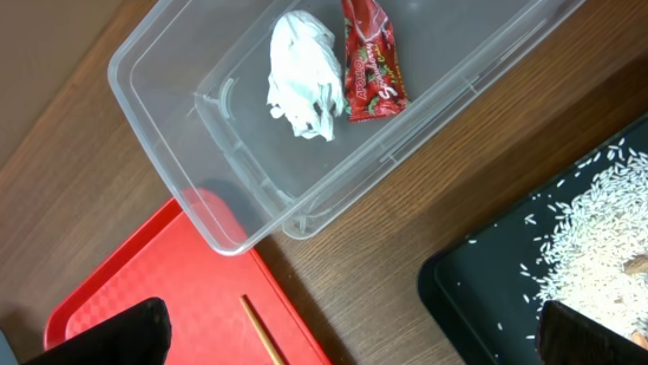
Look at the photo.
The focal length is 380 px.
> From the fingertips, how would one move along the gripper's axes to arrive at the white tissue @ (305, 76) in centimeters? Positive means right and up and forward.
(-4.2, +1.5, +25.4)
> Tell me whether the black tray @ (472, 284) is left or right of the end effector.
right
> For alignment with the red wrapper @ (375, 93), what lateral step should the arm take in centimeters? Count right as positive.
+1.7
> How much farther forward along the approach axis is the red wrapper @ (375, 93) than the fingertips in centimeters?
23.9
